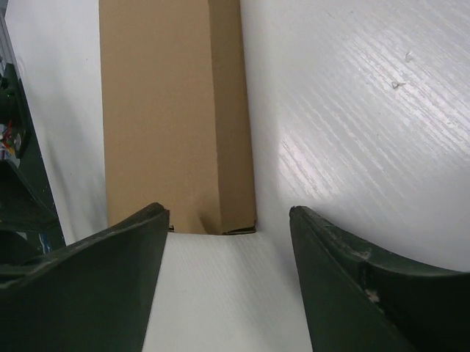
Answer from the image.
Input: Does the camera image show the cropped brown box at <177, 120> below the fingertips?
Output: no
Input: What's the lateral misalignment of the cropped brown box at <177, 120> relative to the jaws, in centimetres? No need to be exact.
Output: 3 to the left
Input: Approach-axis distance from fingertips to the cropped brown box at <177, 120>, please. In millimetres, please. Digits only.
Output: 58
